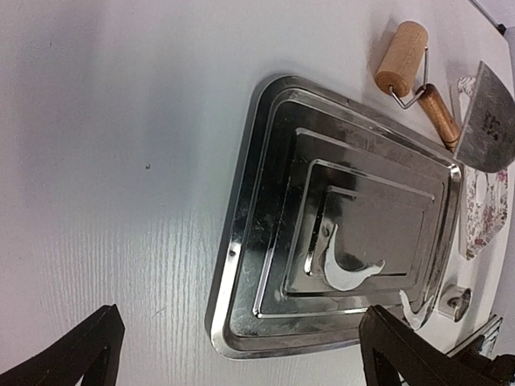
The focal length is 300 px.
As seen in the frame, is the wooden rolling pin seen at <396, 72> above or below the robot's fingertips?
above

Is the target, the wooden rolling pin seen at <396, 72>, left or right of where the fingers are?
right

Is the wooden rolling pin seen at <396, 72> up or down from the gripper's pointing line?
up

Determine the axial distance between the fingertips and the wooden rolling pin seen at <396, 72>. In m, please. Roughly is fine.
0.22

